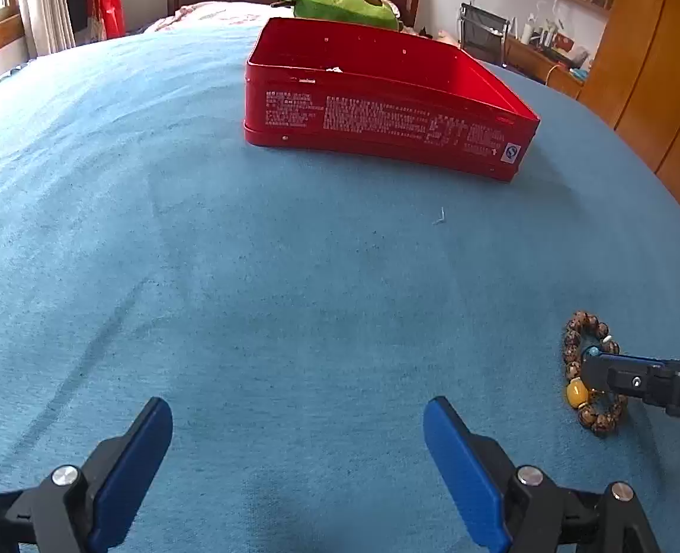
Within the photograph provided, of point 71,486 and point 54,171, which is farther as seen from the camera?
point 54,171

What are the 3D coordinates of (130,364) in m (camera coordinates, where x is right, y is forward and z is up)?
(-0.094, 0.141, -0.039)

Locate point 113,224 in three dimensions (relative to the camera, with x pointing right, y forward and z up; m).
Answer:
(-0.137, 0.190, 0.035)

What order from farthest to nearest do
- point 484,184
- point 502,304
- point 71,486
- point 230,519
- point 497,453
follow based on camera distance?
point 484,184 > point 502,304 > point 230,519 > point 497,453 > point 71,486

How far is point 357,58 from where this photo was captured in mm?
414

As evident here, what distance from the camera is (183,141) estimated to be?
0.260 m

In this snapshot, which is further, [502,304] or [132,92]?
[132,92]

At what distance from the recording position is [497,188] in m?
0.294

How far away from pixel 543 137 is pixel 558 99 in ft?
1.317

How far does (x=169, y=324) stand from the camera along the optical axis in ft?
0.516

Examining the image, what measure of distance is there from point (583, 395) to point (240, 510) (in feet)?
0.616

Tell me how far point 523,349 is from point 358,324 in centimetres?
9.9

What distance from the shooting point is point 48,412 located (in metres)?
0.115

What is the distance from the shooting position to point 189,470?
119mm

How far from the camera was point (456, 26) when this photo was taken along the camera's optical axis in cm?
235.1

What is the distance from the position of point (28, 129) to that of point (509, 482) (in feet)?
1.552

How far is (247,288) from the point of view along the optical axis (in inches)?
7.01

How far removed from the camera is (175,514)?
0.106 m

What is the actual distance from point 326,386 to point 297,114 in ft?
0.646

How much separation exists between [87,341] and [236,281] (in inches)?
3.24

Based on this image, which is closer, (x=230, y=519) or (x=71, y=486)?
(x=71, y=486)

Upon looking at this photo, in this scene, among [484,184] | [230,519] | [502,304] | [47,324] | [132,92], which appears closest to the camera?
[230,519]

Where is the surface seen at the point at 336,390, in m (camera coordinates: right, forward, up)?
(-0.001, 0.155, -0.050)
